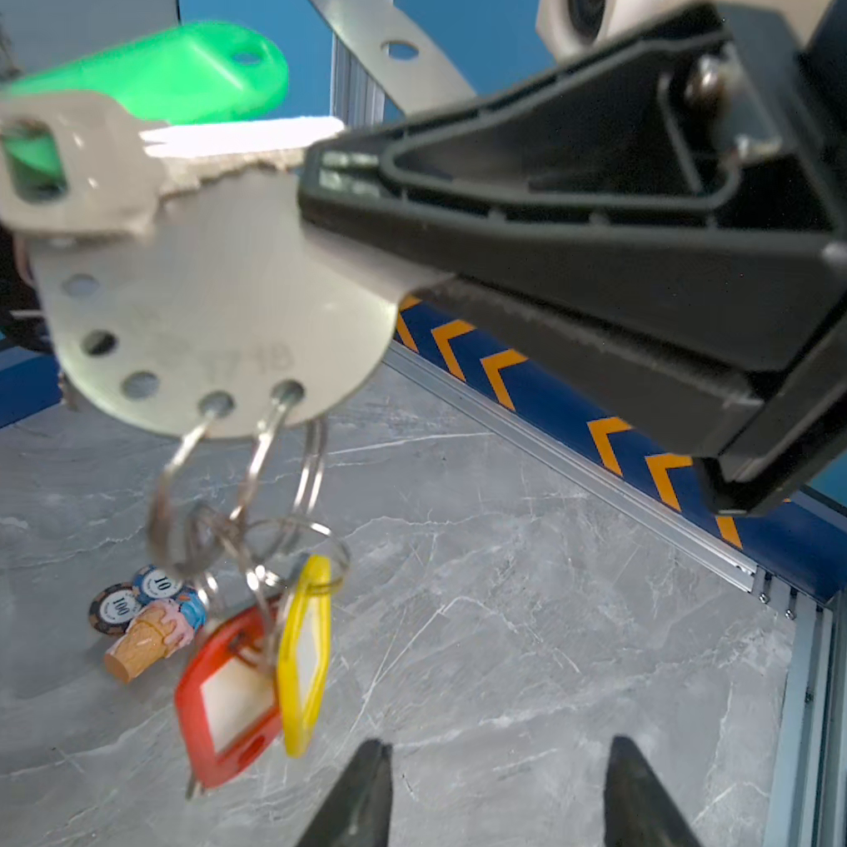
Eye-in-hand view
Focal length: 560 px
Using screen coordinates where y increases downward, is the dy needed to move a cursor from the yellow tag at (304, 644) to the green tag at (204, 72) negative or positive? Negative.
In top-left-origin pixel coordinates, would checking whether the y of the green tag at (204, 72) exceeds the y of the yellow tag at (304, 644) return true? No.
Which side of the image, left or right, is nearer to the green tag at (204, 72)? Left.
